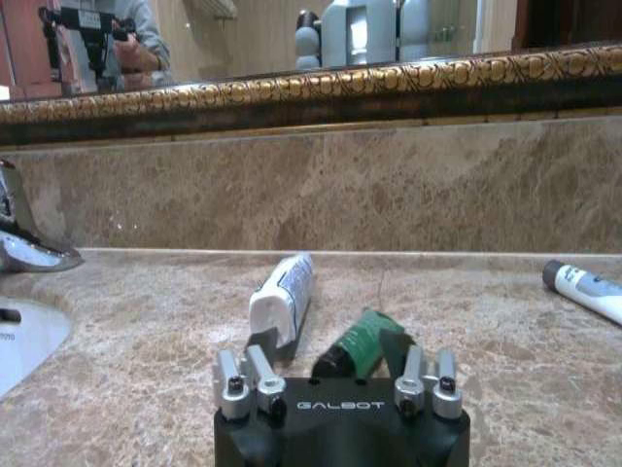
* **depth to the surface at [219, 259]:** 44 cm
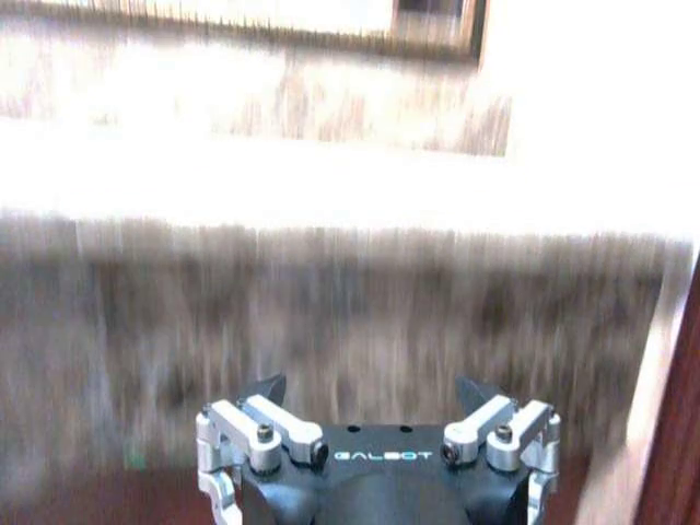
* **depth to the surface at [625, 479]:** 40 cm
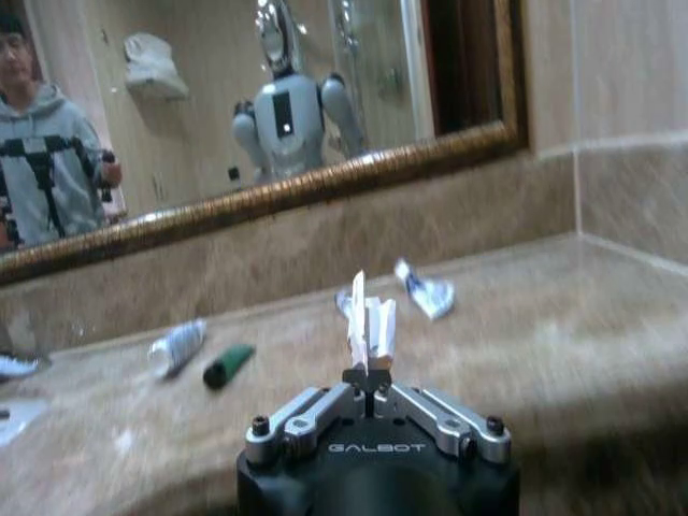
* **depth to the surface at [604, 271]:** 49 cm
